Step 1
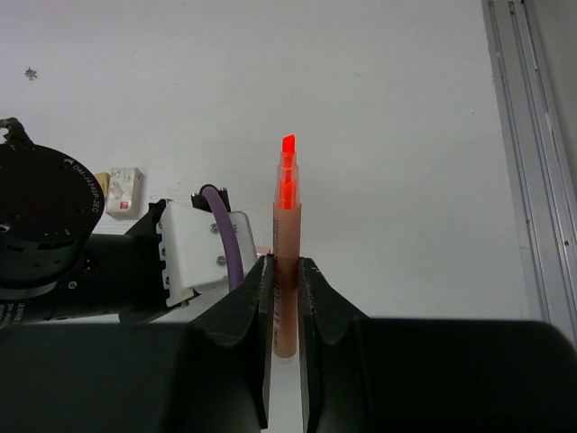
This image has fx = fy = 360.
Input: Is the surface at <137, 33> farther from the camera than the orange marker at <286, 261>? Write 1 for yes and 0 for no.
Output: 1
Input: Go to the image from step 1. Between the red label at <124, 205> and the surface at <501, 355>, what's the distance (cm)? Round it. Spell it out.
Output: forty-one centimetres
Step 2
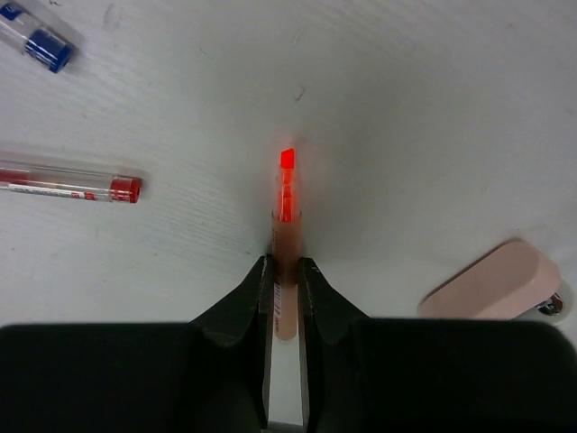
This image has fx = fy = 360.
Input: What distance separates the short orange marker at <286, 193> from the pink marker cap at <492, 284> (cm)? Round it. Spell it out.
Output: ten centimetres
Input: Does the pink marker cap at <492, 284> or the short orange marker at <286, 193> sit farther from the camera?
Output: the pink marker cap
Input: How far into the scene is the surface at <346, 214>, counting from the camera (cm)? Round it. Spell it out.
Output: fourteen centimetres
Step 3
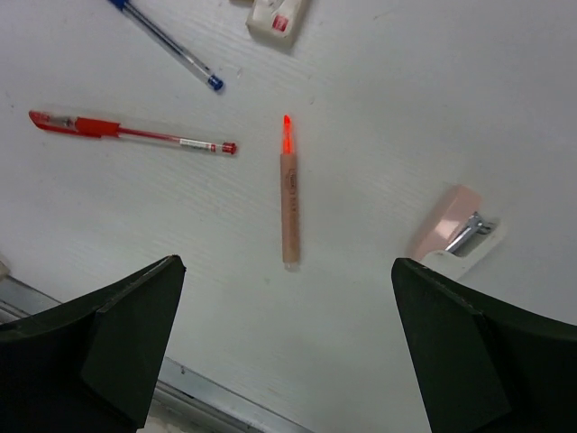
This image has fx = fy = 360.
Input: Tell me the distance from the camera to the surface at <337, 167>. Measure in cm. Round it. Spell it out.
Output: twenty-five centimetres
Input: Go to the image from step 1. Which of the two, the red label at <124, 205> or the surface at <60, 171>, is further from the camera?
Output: the red label at <124, 205>
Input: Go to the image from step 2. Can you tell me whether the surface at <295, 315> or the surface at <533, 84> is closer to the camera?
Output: the surface at <533, 84>
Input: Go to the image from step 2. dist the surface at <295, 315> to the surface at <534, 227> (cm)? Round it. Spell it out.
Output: eleven centimetres
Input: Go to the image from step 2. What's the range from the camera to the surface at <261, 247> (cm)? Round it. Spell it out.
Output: fourteen centimetres
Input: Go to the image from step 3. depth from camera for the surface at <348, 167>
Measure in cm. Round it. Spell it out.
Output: twenty-five centimetres
